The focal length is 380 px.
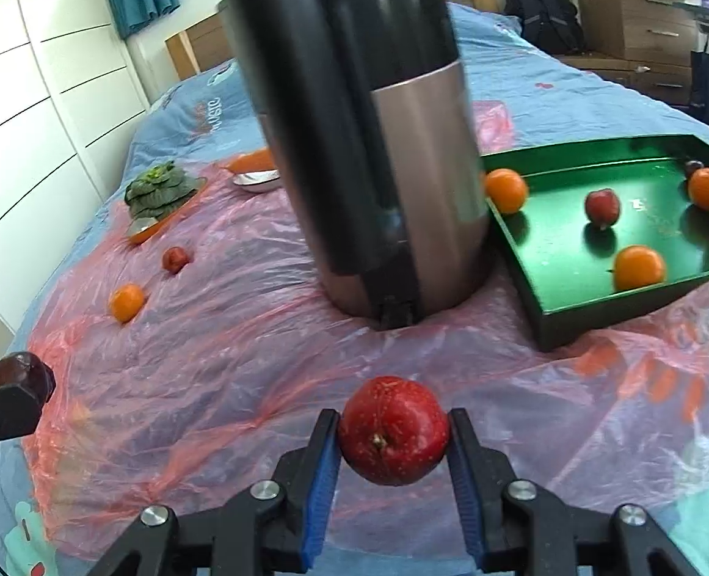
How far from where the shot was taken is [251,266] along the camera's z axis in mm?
356

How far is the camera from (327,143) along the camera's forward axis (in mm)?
127

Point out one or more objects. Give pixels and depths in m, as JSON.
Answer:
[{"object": "small red fruit", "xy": [603, 207], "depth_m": 0.242}, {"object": "pink plastic sheet", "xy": [220, 352], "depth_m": 0.280}, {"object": "red apple", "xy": [393, 431], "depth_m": 0.095}]

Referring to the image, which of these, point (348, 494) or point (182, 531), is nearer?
point (182, 531)

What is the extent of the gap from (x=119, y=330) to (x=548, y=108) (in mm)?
668

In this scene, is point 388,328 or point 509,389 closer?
point 509,389

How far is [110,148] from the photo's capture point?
54.72 inches

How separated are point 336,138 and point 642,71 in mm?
1814

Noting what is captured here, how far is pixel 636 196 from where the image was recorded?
10.78 inches

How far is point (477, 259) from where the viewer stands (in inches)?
9.96

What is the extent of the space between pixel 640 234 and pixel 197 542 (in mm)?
334

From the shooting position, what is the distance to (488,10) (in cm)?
129.3

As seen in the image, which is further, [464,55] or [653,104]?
[464,55]

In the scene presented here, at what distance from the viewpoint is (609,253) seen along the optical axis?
0.24 meters

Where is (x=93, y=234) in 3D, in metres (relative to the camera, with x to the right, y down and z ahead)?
(-0.649, -0.147, 0.762)

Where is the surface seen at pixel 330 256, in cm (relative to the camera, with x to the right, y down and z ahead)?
(-1.0, -1.4, 16.0)

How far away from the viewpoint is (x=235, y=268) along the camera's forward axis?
36.2 cm

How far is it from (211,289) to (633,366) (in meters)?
0.35
